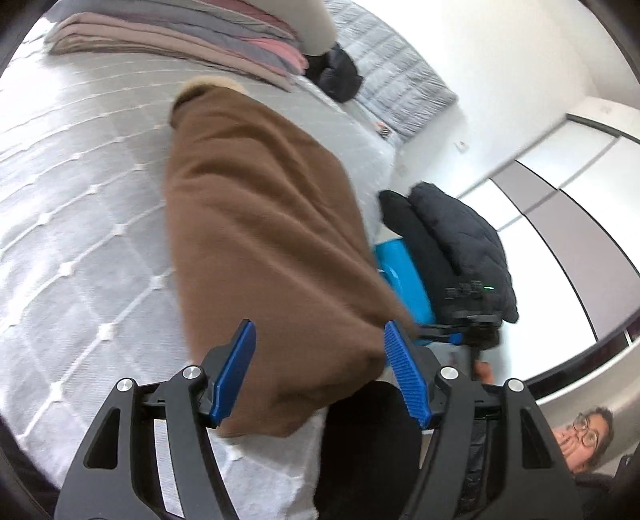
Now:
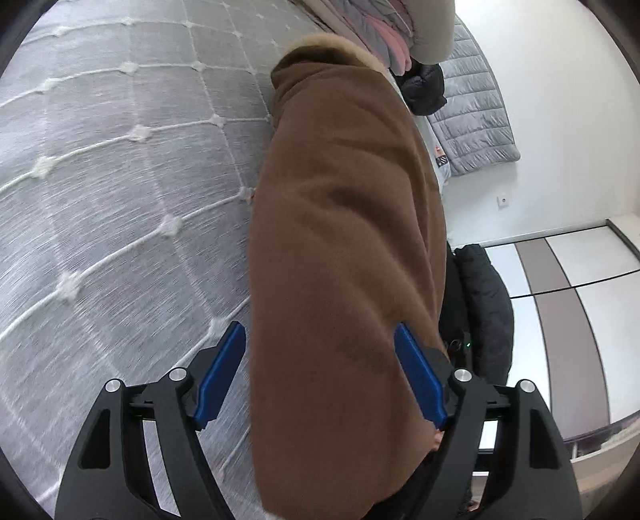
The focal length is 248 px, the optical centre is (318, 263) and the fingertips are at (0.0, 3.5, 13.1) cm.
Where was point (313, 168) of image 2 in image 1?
[182, 161]
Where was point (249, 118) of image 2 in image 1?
[161, 159]
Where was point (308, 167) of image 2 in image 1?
[179, 162]
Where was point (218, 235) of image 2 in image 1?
[151, 229]
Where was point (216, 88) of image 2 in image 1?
[134, 148]
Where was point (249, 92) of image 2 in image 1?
[157, 142]
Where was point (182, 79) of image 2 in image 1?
[111, 151]
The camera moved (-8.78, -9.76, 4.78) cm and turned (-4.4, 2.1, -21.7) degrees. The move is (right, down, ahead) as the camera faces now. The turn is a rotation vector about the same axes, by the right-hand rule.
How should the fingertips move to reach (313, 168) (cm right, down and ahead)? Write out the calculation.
Match in image 1: (182, 161)
Lens distortion: too large to triangulate
Depth ~ 13.5 cm
Right of the camera ~ -0.3 cm
Down from the camera ~ -5.5 cm
Offset = (right, down, depth) - fingertips = (-0.3, -5.5, 13.5) - (0.0, 3.5, 13.1) = (-0.3, -9.0, 0.4) cm
Is that point where the fingertips would close? no
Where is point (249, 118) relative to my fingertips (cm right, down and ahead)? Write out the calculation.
Match in image 1: (161, 159)
Lens distortion: too large to triangulate
Depth ~ 19.4 cm
Right of the camera ~ -6.4 cm
Down from the camera ~ -13.4 cm
Offset = (right, down, depth) - fingertips = (-6.4, -13.4, 19.4) - (0.0, 3.5, 13.1) = (-6.4, -16.9, 6.3) cm
Is that point where the fingertips would close? no
